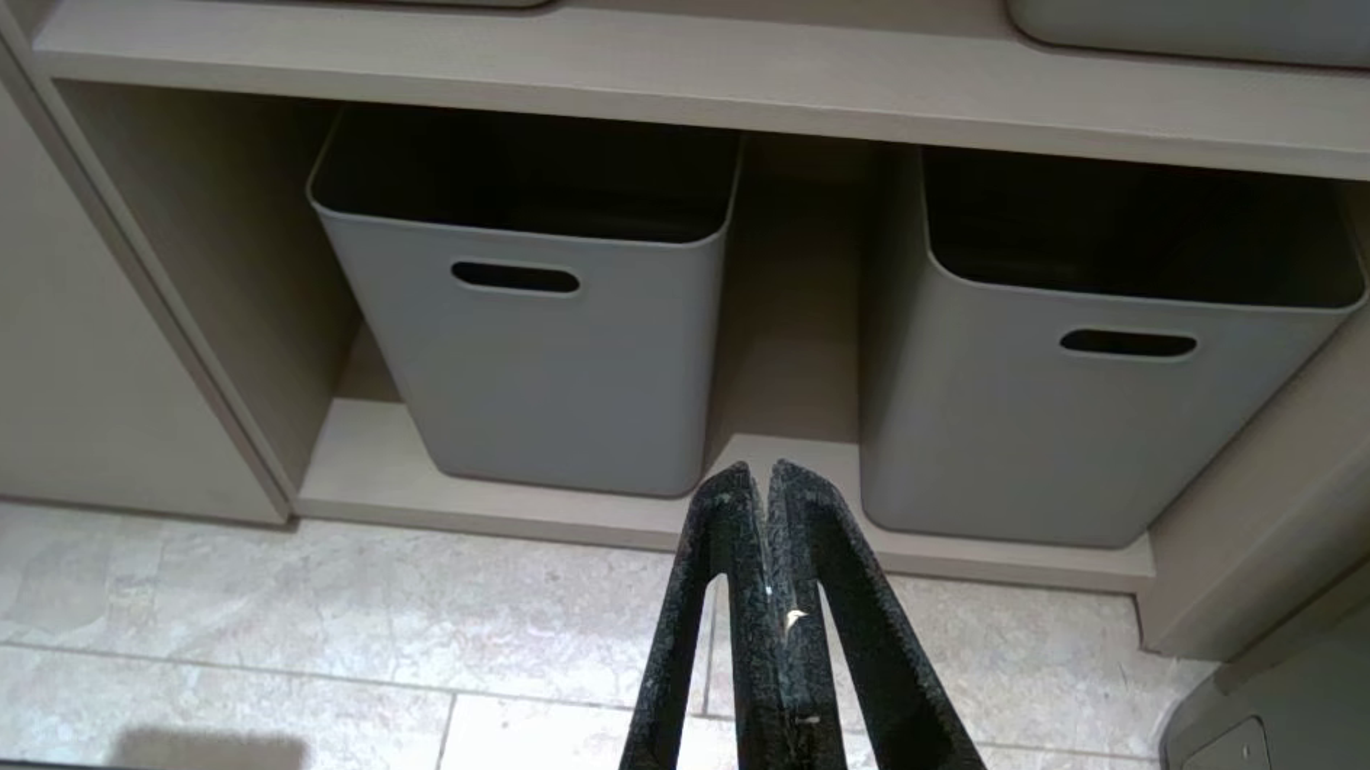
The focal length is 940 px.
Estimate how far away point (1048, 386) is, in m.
0.60
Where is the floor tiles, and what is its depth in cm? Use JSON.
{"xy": [189, 622], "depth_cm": 78.4}
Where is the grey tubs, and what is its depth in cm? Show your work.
Position in the image: (520, 305)
Edge pixels: (350, 281), (717, 317)
Size in the image = √((717 - 350)² + (317 - 281)²) = 369 px
True size ≈ 23.6 cm
Distance = focal length · true size / size in the image = 940 · 23.6 / 369 = 60.1 cm
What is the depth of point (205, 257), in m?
0.62
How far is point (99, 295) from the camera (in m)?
0.58
